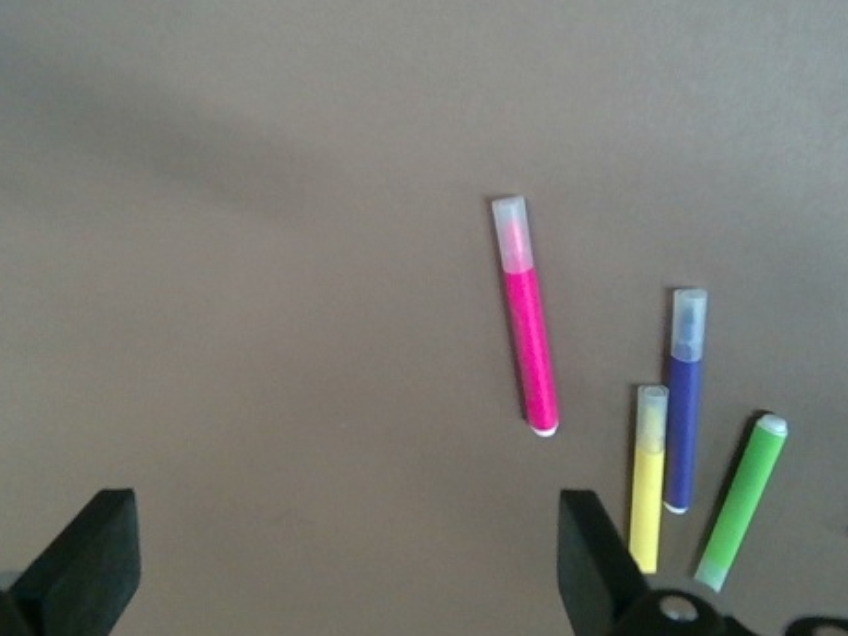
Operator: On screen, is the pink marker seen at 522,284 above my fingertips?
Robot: yes
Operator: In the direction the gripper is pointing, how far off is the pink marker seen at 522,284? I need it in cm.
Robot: 19.5cm
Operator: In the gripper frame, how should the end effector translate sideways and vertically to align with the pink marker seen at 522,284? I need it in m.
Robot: 0.074m to the right, 0.036m up
